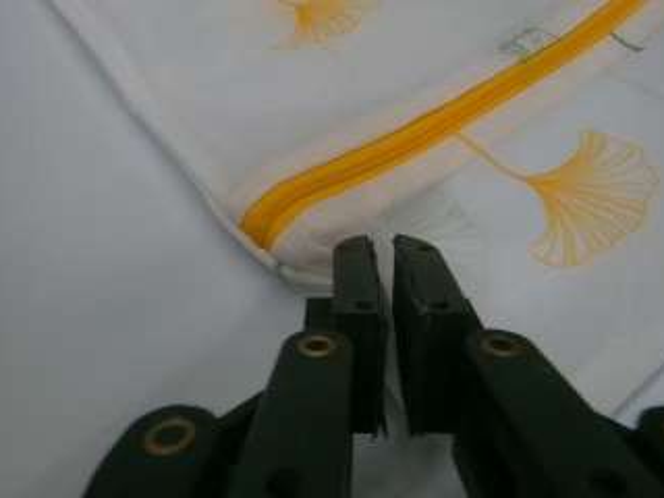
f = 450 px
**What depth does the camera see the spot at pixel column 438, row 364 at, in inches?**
2.9 in

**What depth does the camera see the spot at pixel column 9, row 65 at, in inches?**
6.7 in

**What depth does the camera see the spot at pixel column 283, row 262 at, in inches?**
4.0 in

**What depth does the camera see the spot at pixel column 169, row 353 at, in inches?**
4.3 in

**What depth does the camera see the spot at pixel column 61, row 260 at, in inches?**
4.8 in

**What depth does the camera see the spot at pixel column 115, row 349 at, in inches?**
4.3 in

